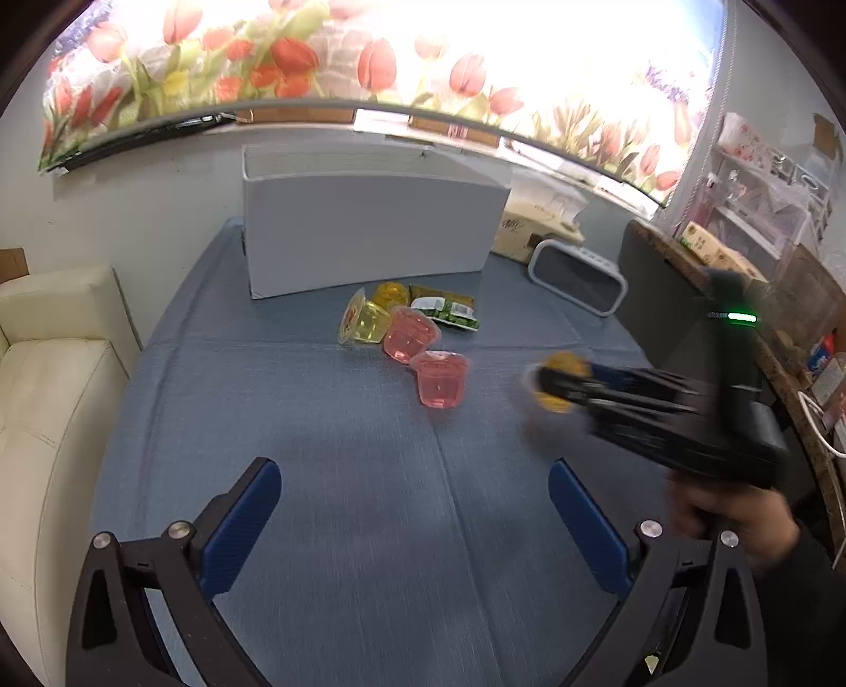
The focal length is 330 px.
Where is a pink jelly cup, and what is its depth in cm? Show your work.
Position in the image: (442, 370)
Edges: (440, 351), (440, 408)
Size in the image = 408 - 351 = 57 px
True size: about 4.1 cm
Distance from the camera = focal length * true size / size in the image = 330 * 4.1 / 57 = 23.7 cm
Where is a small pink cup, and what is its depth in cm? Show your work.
Position in the image: (412, 332)
Edges: (386, 353), (424, 315)
Size in the image = sqrt((424 - 386)^2 + (353 - 315)^2) = 54 px
True size: about 4.3 cm
Distance from the camera = focal length * true size / size in the image = 330 * 4.3 / 54 = 26.3 cm
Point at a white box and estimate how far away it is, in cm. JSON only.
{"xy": [333, 213], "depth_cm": 25.8}
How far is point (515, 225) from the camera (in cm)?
41.9
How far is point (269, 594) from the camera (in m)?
0.126
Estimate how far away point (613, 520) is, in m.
0.068
